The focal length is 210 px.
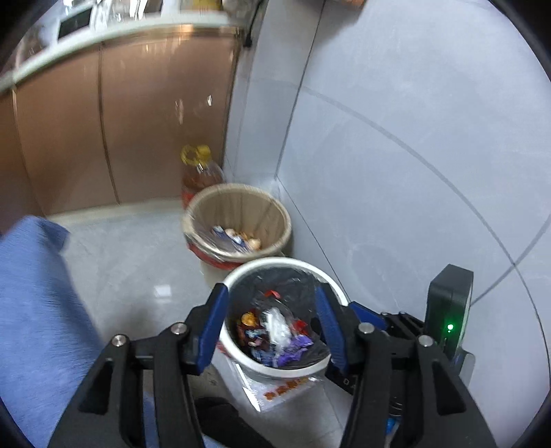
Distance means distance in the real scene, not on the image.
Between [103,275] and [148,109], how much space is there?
60.0cm

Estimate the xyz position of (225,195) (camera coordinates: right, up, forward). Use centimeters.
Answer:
(-14.5, 11.1, 62.7)

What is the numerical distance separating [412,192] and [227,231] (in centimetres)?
57.5

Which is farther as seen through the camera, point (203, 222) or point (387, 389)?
point (203, 222)

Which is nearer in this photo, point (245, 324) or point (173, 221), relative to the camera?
point (245, 324)

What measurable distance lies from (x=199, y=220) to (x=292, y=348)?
394 millimetres

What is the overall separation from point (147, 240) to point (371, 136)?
2.701 feet

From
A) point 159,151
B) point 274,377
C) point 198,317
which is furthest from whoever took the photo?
point 159,151

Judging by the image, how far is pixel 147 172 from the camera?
673mm

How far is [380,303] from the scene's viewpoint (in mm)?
335

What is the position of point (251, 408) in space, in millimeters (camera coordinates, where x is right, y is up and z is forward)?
(-57, -466, 417)

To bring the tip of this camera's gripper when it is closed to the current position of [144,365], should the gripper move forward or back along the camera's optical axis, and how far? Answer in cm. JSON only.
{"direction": "back", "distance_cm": 6.7}

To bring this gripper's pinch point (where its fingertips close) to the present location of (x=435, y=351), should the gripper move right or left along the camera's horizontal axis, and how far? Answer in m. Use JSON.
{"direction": "right", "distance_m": 0.067}

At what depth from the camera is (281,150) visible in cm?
61.8

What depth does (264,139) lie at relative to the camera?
571 mm

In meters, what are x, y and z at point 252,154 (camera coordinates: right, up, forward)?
(-0.061, 0.231, 0.595)

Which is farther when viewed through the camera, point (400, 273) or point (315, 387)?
point (315, 387)

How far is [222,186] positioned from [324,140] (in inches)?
12.97

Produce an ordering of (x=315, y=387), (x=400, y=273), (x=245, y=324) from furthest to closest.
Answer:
(x=315, y=387) → (x=245, y=324) → (x=400, y=273)

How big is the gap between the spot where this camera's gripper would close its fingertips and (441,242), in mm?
243

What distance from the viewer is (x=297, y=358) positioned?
405mm

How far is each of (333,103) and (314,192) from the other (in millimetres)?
217

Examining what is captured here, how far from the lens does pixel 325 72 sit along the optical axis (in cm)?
36.9

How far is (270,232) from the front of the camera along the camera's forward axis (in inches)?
26.22

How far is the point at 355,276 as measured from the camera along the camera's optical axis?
0.396m

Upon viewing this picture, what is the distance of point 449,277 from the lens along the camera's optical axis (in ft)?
0.326

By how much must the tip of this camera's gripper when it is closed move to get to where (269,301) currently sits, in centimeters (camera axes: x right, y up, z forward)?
(-0.8, -11.7, 32.1)
